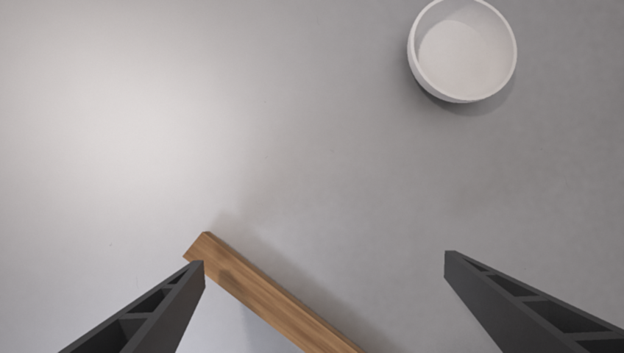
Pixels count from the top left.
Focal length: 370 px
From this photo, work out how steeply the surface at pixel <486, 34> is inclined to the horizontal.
Approximately 59 deg.
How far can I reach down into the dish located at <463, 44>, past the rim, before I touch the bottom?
Approximately 1.5cm.
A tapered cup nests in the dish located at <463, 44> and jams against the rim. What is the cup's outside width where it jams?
Approximately 5.9cm.
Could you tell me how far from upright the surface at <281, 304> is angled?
Approximately 90 deg.
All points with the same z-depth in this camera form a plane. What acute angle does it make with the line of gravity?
Approximately 81 deg.
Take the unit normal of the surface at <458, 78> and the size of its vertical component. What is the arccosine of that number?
Approximately 0 deg.
